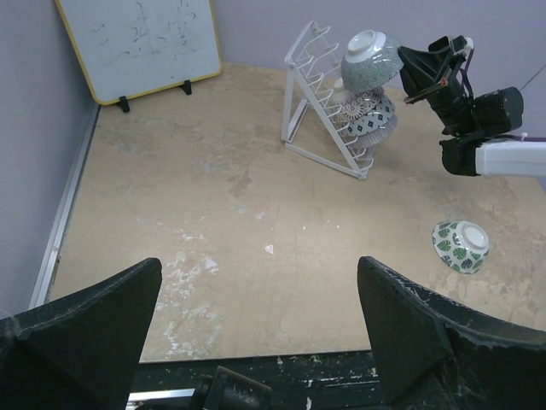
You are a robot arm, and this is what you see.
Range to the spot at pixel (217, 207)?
62.5 cm.
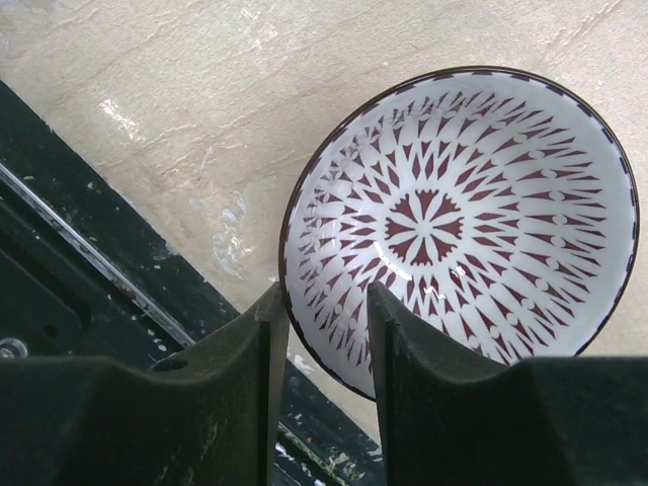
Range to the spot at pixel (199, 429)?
5.6 cm.
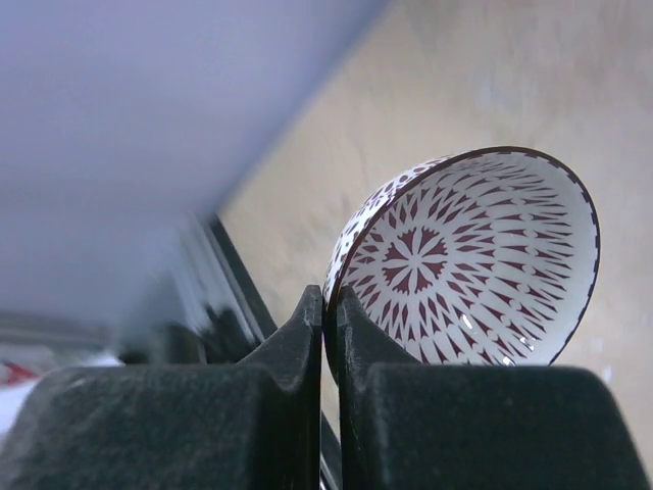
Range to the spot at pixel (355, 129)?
52.5 cm.
